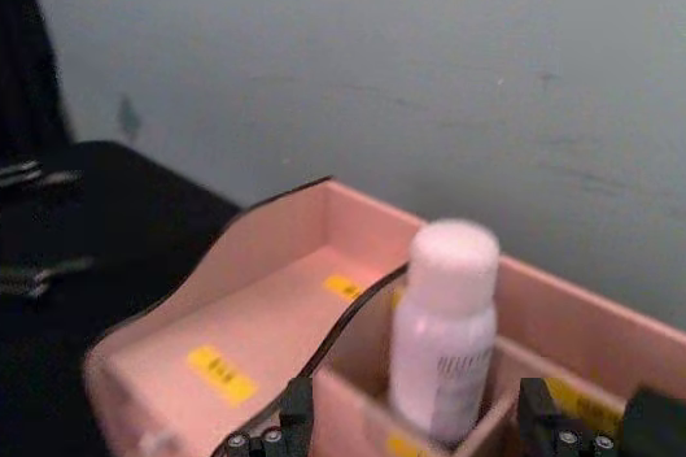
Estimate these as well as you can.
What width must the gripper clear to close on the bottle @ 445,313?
Best guess: 4.3 cm.
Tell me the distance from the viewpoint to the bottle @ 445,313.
20.3 cm.
